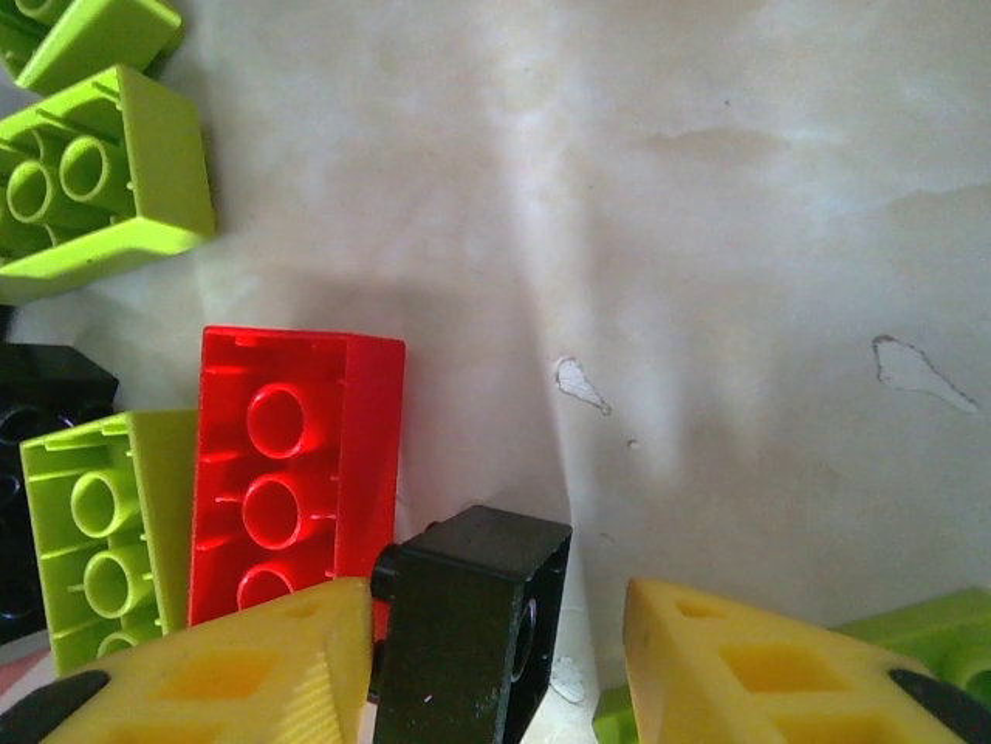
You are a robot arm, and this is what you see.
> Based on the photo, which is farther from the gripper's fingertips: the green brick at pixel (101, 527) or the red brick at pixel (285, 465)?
the green brick
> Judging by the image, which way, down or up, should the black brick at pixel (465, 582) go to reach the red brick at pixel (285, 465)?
up
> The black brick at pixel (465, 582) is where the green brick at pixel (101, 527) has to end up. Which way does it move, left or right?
right
